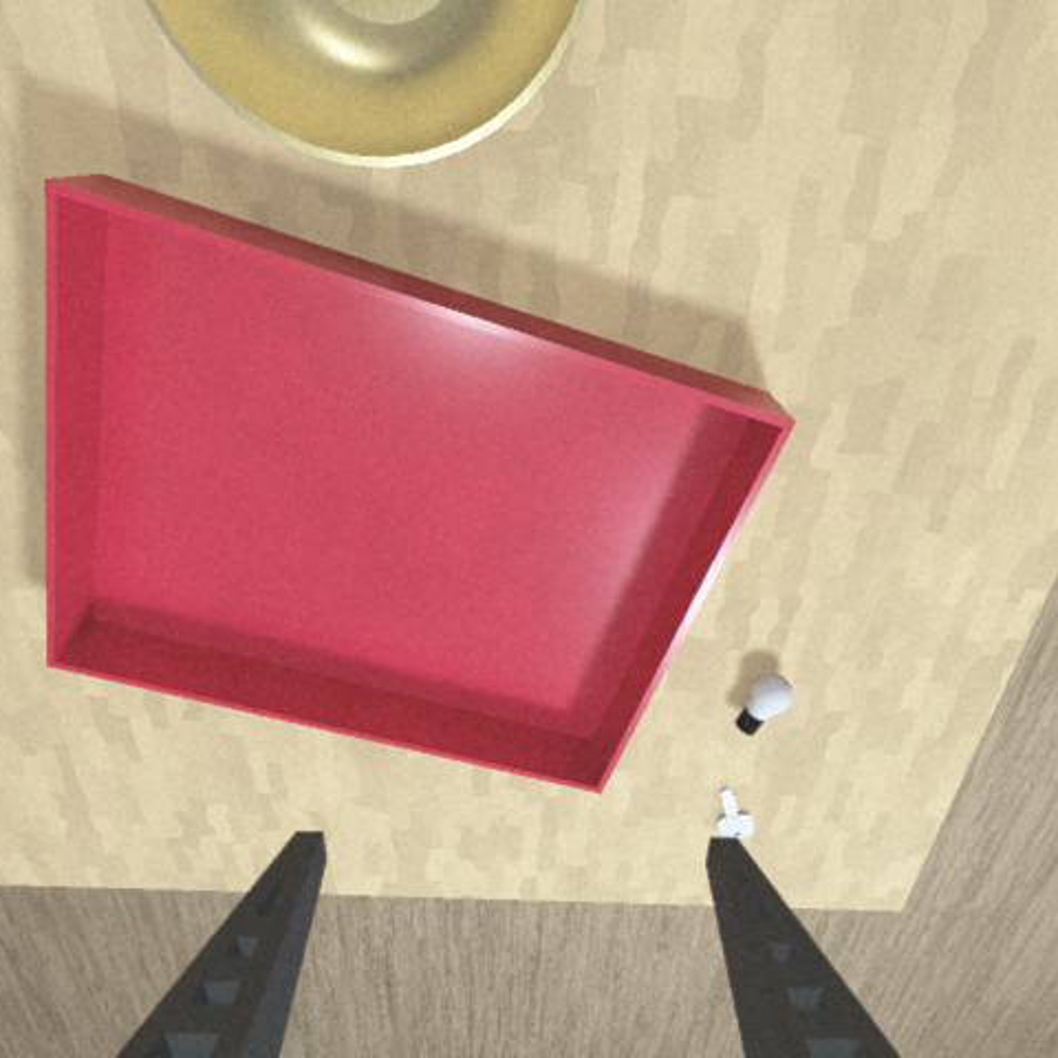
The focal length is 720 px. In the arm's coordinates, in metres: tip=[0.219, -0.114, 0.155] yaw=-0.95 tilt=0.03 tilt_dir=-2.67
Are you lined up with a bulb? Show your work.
Bulb: at (763, 702)
Going straight down, the gripper lands at: (527, 394)
Gap right in the image ≈ 0.136 m
Gap up in the image ≈ -0.171 m
Image right, in the arm's axes = (cos(yaw), sin(yaw)) = (cos(-0.95), sin(-0.95)) = (0.582, -0.813)
Image up, in the arm's axes = (-sin(yaw), cos(yaw)) = (0.813, 0.582)
Move = gap right × image right + gap up × image up = 0.136 × (0.582, -0.813) + (-0.171) × (0.813, 0.582) = (-0.060, -0.210) m
Target = tip + move = (0.219, -0.114) + (-0.060, -0.210) = (0.159, -0.324) m
Length of the move = √((-0.060)² + (-0.210)²) = 0.218 m
Lined up (within 0.02 m)? 0.218 ≥ 0.02, so no
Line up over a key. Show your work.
Key: at (732, 818)
Going straight down, the gripper lands at: (527, 394)
Gap right in the image ≈ 0.140 m
Gap up in the image ≈ -0.288 m
Image right, in the arm's axes = (cos(yaw), sin(yaw)) = (cos(-0.95), sin(-0.95)) = (0.582, -0.813)
Image up, in the arm's axes = (-sin(yaw), cos(yaw)) = (0.813, 0.582)
Move = gap right × image right + gap up × image up = 0.140 × (0.582, -0.813) + (-0.288) × (0.813, 0.582) = (-0.153, -0.281) m
Target = tip + move = (0.219, -0.114) + (-0.153, -0.281) = (0.066, -0.395) m
Length of the move = √((-0.153)² + (-0.281)²) = 0.320 m
Lined up to begin with (within 0.02 m)? 0.320 ≥ 0.02, so no
